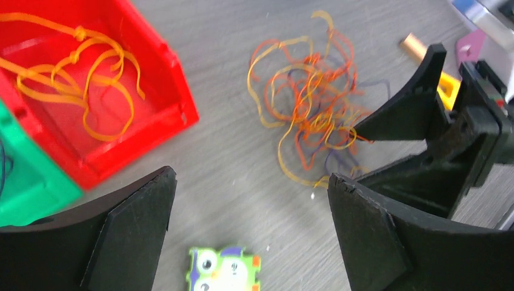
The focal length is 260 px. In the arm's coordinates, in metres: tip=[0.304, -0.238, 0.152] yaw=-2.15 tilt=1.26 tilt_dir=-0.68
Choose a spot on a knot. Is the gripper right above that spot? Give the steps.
Knot: pixel (79, 34)
Spot straight below the gripper: (215, 209)
Gap right in the picture ≈ -0.158 m
Gap up in the picture ≈ 0.174 m
Picture right, in the arm's axes = (cos(yaw), sin(yaw)) = (cos(-2.15), sin(-2.15)) = (-0.547, -0.837)
Picture up, in the arm's axes = (-sin(yaw), cos(yaw)) = (0.837, -0.547)
Move = gap right · picture right + gap up · picture up = -0.158 · (-0.547, -0.837) + 0.174 · (0.837, -0.547) = (0.232, 0.037) m
New position = tip + move = (0.304, -0.238) + (0.232, 0.037) = (0.536, -0.201) m
Length of the move = √(0.232² + 0.037²) = 0.235 m
Lined up (within 0.02 m)? 0.235 ≥ 0.02, so no
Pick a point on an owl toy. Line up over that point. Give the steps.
Owl toy: pixel (223, 271)
Spot straight below the gripper: (215, 209)
Gap right in the picture ≈ 0.008 m
Gap up in the picture ≈ -0.058 m
Picture right, in the arm's axes = (cos(yaw), sin(yaw)) = (cos(-2.15), sin(-2.15)) = (-0.547, -0.837)
Picture up, in the arm's axes = (-sin(yaw), cos(yaw)) = (0.837, -0.547)
Move = gap right · picture right + gap up · picture up = 0.008 · (-0.547, -0.837) + (-0.058) · (0.837, -0.547) = (-0.053, 0.025) m
New position = tip + move = (0.304, -0.238) + (-0.053, 0.025) = (0.251, -0.213) m
Length of the move = √((-0.053)² + 0.025²) = 0.059 m
Lined up already (within 0.02 m)? 0.059 ≥ 0.02, so no
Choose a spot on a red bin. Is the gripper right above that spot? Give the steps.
Red bin: pixel (90, 159)
Spot straight below the gripper: (215, 209)
Gap right in the picture ≈ -0.111 m
Gap up in the picture ≈ 0.029 m
Picture right, in the arm's axes = (cos(yaw), sin(yaw)) = (cos(-2.15), sin(-2.15)) = (-0.547, -0.837)
Picture up, in the arm's axes = (-sin(yaw), cos(yaw)) = (0.837, -0.547)
Move = gap right · picture right + gap up · picture up = -0.111 · (-0.547, -0.837) + 0.029 · (0.837, -0.547) = (0.085, 0.077) m
New position = tip + move = (0.304, -0.238) + (0.085, 0.077) = (0.389, -0.161) m
Length of the move = √(0.085² + 0.077²) = 0.115 m
Lined up (within 0.02 m)? 0.115 ≥ 0.02, so no
